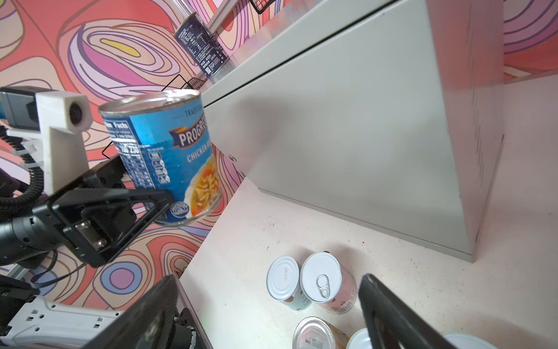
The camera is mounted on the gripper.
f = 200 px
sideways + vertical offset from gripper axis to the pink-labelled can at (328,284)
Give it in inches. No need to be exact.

right by 4 in, down by 8 in

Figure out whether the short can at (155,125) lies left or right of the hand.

left

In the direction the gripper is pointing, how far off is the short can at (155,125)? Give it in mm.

approximately 95 mm

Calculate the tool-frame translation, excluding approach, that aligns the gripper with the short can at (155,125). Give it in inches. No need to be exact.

left by 3 in, up by 2 in

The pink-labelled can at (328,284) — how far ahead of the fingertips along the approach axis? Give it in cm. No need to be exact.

approximately 14 cm

